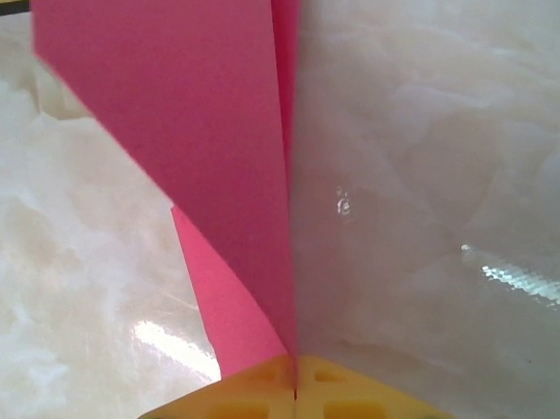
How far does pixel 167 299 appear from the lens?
4.61 inches

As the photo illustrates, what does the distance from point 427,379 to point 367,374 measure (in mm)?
15

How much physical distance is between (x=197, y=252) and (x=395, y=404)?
66 millimetres

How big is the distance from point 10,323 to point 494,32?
16.1 centimetres

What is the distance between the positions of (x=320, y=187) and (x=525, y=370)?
66 millimetres

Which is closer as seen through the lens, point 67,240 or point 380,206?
point 380,206

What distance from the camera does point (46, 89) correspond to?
12.6cm

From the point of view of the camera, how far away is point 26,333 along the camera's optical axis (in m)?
0.131

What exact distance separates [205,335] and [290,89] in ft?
0.232

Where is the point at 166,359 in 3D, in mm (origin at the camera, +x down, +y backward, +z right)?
(44, -118, -33)

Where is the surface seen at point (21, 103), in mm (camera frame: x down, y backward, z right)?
(-33, -128, -79)

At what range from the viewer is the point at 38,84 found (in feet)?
0.415

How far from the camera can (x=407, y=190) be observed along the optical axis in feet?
0.325

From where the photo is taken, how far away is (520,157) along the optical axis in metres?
0.092

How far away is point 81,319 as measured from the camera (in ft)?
0.410

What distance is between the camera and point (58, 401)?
0.128 m

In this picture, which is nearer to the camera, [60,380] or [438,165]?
[438,165]

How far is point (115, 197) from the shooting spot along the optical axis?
0.396 ft

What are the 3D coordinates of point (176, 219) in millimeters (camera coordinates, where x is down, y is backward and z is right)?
(3, -116, -29)
